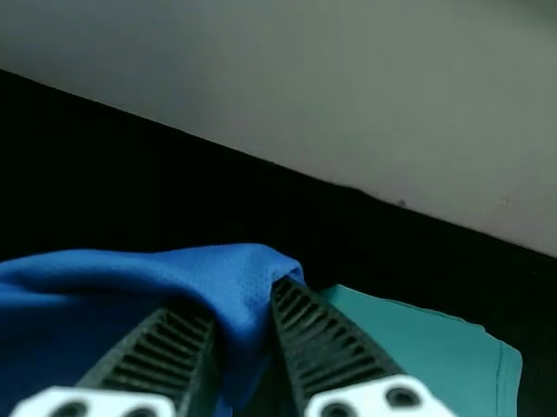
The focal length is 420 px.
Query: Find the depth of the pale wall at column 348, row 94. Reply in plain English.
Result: The camera is 13.5 inches from the pale wall at column 348, row 94.
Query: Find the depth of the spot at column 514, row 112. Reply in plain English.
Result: The camera is 12.8 inches from the spot at column 514, row 112.
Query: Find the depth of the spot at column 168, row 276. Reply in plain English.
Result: The camera is 4.4 inches from the spot at column 168, row 276.
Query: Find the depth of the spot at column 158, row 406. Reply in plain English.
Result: The camera is 2.9 inches from the spot at column 158, row 406.
